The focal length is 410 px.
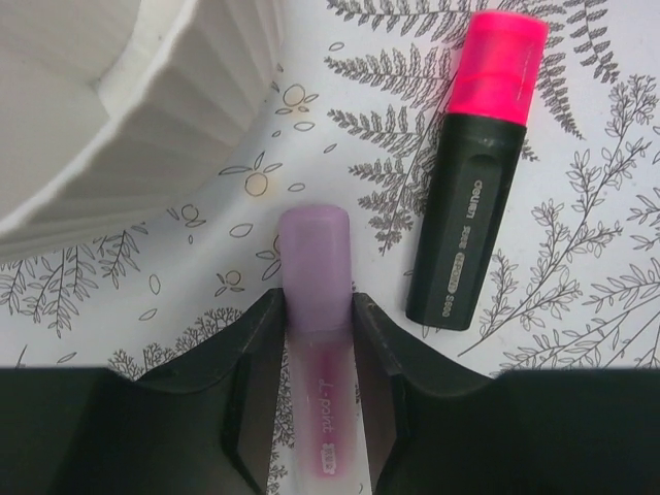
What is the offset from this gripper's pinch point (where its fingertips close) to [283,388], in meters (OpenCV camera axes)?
(-0.014, 0.036, 0.009)

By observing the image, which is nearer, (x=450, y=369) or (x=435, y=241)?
(x=450, y=369)

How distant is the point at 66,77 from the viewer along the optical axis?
0.332 ft

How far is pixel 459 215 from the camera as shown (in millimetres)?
135

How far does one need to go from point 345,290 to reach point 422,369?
6.2cm

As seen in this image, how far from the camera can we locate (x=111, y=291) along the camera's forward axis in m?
0.151

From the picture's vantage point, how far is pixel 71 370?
0.112ft

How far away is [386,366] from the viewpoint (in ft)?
0.265

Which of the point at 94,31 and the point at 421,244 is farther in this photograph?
the point at 421,244

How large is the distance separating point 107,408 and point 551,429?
3.5 centimetres

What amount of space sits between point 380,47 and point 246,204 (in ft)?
0.237

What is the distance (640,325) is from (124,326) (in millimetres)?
201

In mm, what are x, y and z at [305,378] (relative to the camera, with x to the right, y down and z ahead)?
(-6, 45, 142)

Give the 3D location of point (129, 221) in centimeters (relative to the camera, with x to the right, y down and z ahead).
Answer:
(-4.5, -0.7, 9.5)

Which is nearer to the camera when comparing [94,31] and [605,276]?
[94,31]

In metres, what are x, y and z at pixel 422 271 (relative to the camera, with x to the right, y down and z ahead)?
(0.035, 0.007, 0.143)

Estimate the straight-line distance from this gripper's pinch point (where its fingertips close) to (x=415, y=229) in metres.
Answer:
0.044

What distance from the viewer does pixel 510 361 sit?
0.519 feet

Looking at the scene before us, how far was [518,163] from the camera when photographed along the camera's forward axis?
14.7 centimetres

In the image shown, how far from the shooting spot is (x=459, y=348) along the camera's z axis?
0.515 ft

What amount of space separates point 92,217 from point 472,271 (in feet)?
0.380

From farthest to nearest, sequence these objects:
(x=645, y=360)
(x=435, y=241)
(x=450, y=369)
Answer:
(x=645, y=360) → (x=435, y=241) → (x=450, y=369)

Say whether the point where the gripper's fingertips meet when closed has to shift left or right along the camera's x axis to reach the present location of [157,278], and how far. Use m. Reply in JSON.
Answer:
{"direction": "left", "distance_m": 0.060}

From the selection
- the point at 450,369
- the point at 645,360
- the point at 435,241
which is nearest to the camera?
the point at 450,369

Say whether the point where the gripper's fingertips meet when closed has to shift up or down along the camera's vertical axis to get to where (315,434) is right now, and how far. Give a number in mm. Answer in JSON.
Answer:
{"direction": "down", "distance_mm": 49}

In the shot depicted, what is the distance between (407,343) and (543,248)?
0.089 meters

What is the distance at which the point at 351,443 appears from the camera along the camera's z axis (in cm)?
15.3
